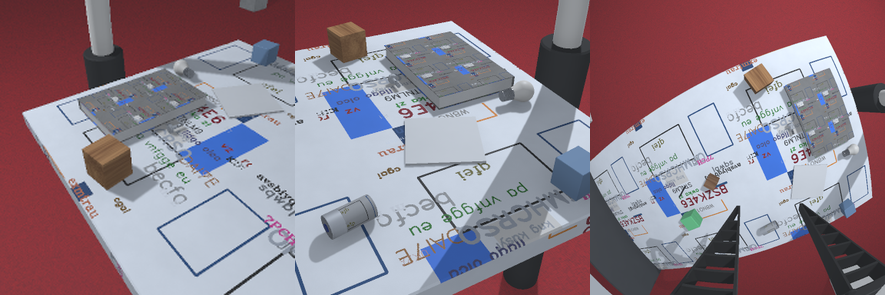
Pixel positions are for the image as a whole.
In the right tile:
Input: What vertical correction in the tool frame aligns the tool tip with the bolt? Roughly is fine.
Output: Up: 2 inches.
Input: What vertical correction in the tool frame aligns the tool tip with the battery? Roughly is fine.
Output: Down: 9 inches.
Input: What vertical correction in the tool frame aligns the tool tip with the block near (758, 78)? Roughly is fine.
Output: Up: 6 inches.
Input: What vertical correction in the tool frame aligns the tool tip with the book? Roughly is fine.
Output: Up: 4 inches.
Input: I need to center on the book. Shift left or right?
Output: Right.
